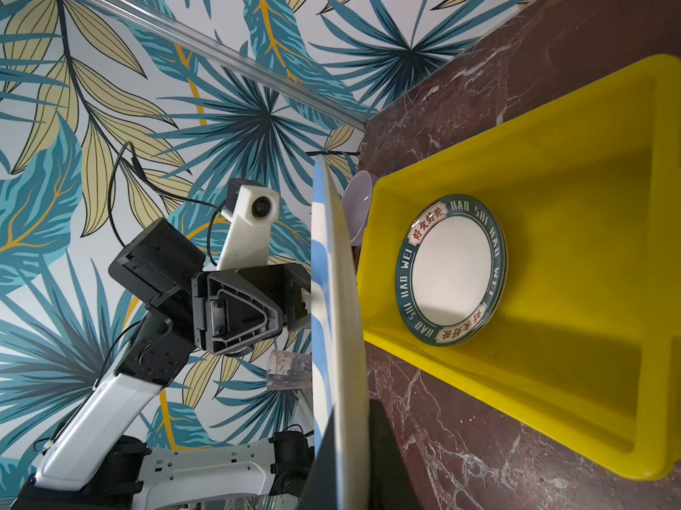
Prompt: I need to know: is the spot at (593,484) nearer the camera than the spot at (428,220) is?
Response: yes

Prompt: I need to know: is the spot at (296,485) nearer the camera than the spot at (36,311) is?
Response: yes

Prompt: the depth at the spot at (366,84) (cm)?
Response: 70.9

